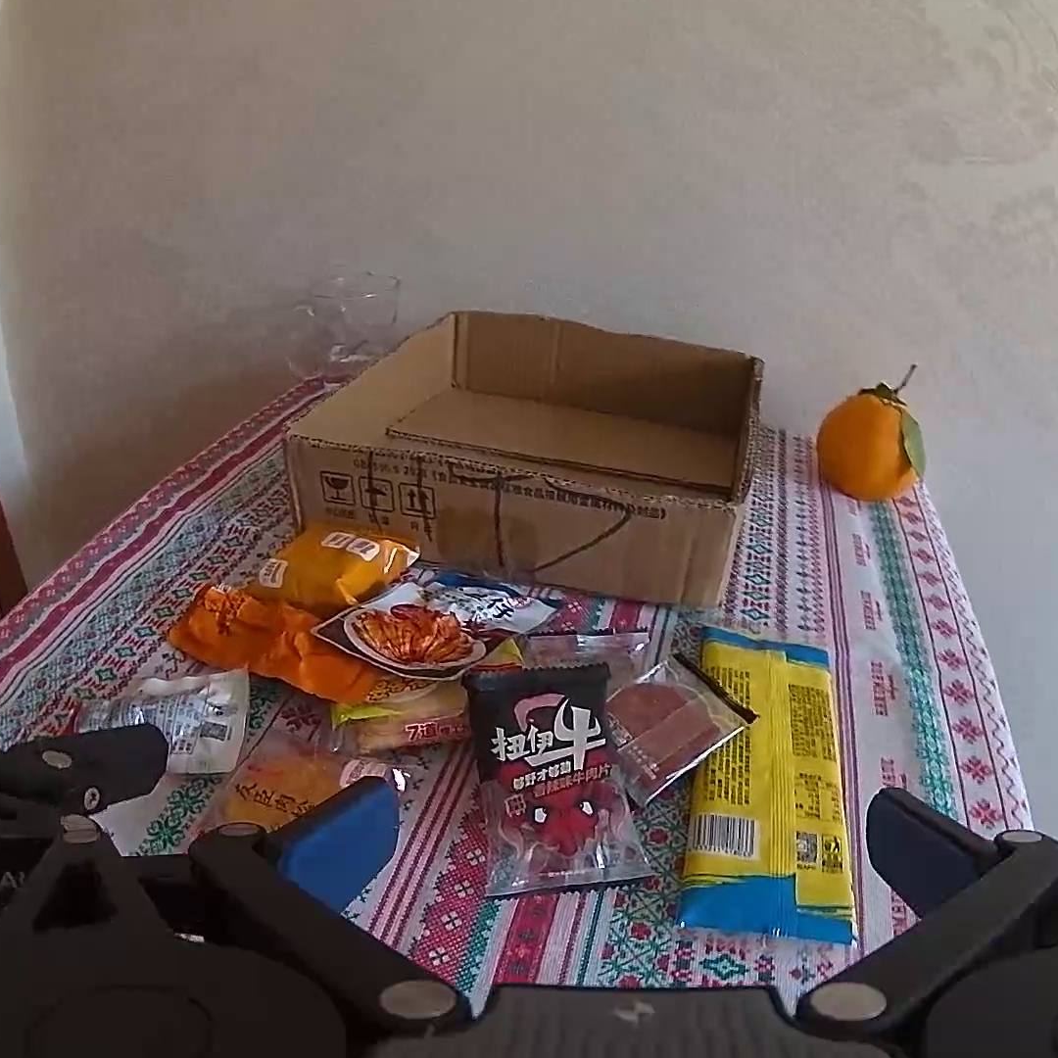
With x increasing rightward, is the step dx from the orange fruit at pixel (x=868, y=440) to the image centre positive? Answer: no
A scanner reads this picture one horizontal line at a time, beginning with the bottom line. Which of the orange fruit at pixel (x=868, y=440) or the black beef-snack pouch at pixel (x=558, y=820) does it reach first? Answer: the black beef-snack pouch
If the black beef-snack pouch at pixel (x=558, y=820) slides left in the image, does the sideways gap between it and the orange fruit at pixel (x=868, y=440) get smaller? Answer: no
